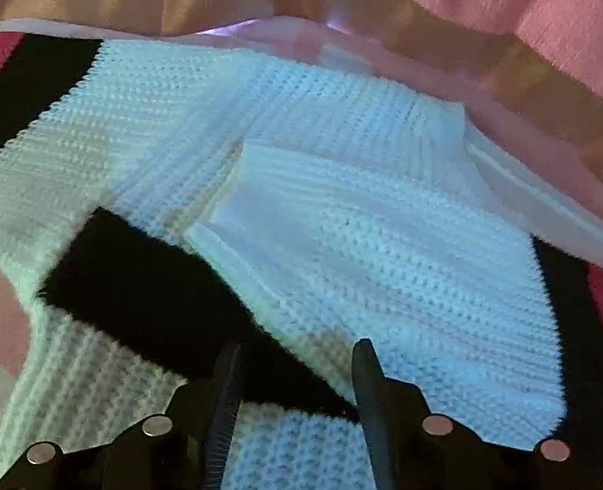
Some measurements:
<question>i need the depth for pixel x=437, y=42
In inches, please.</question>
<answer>10.0 inches</answer>
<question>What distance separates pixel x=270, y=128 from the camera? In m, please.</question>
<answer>0.166 meters</answer>
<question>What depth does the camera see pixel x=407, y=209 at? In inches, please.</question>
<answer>6.1 inches</answer>
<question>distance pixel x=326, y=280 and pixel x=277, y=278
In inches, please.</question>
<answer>0.6 inches</answer>
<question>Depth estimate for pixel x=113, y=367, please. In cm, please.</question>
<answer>10.0 centimeters</answer>
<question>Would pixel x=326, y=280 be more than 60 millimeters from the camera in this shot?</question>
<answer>yes</answer>
